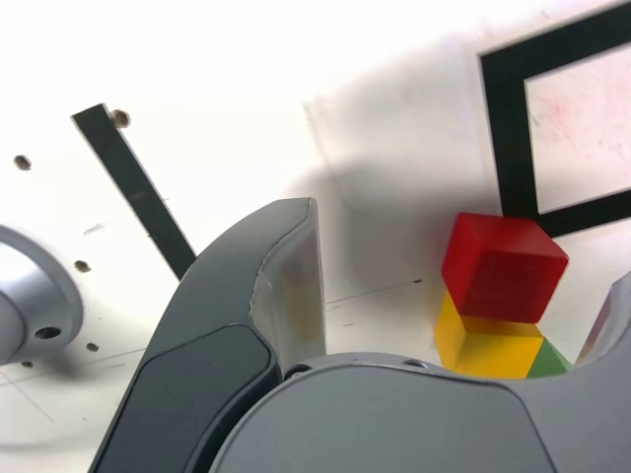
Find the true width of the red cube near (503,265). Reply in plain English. Around 2.2 in across.
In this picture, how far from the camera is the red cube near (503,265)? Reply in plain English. 6.8 in from the camera.
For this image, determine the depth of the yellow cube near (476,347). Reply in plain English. It's about 7.6 in away.
